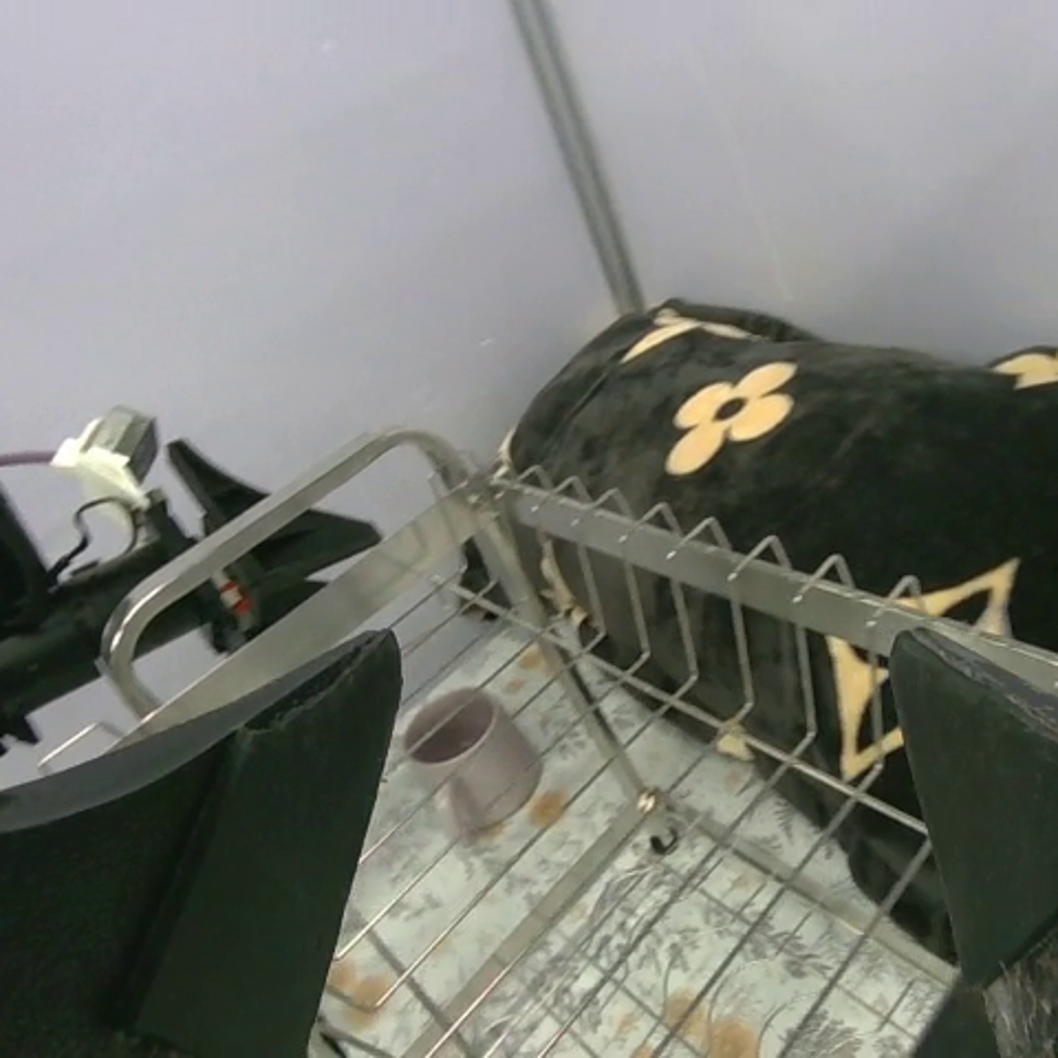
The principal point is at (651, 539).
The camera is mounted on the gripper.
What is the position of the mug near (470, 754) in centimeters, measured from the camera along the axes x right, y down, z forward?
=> -15.1, 18.0, 72.1
